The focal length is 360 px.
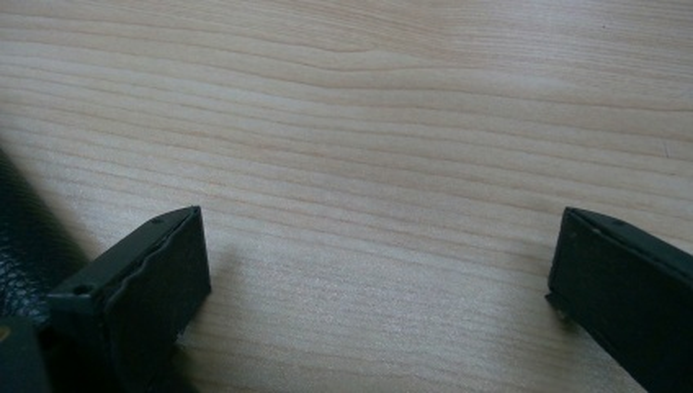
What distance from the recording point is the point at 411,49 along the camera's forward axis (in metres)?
0.134

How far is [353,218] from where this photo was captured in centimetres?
10.3

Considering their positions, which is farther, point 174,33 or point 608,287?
point 174,33

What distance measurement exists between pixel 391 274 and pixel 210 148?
0.230 feet

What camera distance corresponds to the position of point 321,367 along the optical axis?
0.282ft

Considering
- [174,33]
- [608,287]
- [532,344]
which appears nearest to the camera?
[608,287]

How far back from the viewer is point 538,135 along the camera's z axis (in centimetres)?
11.6

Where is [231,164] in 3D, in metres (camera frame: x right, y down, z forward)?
(-0.036, -0.010, 0.112)

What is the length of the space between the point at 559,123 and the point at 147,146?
13.7 centimetres

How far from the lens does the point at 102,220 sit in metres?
0.104

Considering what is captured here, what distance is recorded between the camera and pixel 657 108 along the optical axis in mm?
121

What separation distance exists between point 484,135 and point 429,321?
0.063m

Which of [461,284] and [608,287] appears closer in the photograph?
[608,287]

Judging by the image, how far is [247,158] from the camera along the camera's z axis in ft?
0.372

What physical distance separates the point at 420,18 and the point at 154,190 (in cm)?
11.8

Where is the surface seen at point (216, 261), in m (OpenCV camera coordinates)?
(-0.036, 0.018, 0.098)

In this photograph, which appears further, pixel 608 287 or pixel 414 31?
pixel 414 31

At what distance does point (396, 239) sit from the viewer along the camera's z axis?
10.0 centimetres

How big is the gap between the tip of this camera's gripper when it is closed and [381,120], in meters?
0.033

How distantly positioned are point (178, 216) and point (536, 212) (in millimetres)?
96

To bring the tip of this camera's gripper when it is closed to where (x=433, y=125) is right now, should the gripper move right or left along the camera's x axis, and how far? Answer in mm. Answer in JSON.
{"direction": "right", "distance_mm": 20}

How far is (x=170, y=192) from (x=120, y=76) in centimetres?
5.7

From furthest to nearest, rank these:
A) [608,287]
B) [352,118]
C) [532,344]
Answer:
1. [352,118]
2. [532,344]
3. [608,287]

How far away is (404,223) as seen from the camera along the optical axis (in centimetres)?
10.3

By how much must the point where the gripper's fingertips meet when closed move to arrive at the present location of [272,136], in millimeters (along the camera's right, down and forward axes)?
(-33, -26, 5)

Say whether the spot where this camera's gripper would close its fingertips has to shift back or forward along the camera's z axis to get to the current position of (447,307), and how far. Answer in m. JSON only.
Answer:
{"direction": "back", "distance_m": 0.020}

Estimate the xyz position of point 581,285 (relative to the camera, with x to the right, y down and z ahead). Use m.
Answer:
(0.049, 0.019, 0.074)
